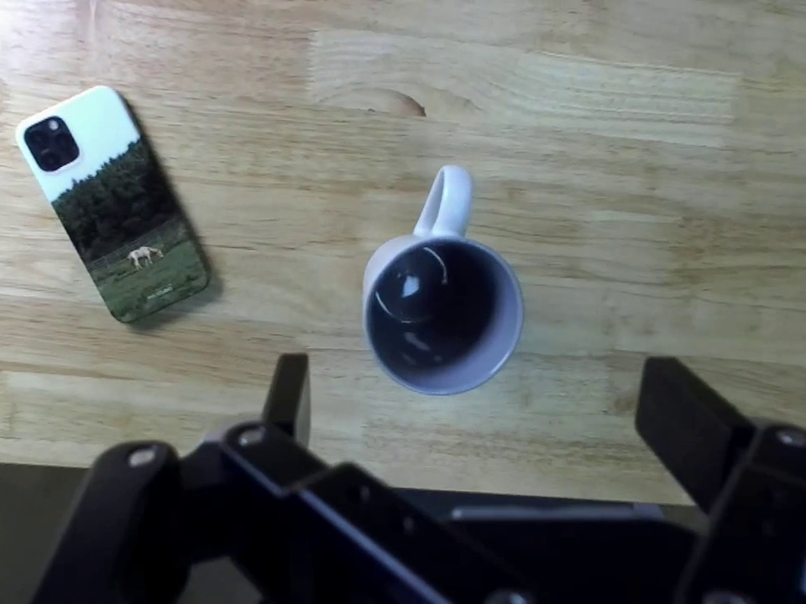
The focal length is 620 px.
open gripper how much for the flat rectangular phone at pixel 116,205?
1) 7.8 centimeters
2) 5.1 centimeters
1) 7.8 centimeters
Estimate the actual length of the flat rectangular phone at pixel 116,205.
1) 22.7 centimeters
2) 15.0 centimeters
2) 15.0 centimeters
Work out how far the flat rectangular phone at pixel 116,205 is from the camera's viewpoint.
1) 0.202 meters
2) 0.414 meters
2) 0.414 meters
